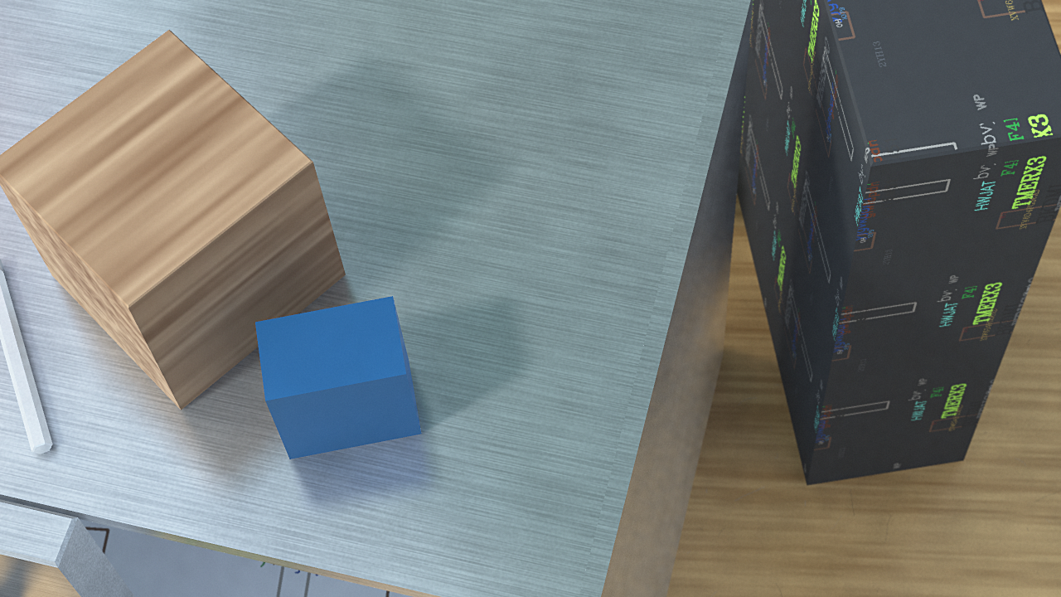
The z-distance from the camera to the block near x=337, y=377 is 18 in.
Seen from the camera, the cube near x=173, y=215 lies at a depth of 18 in.
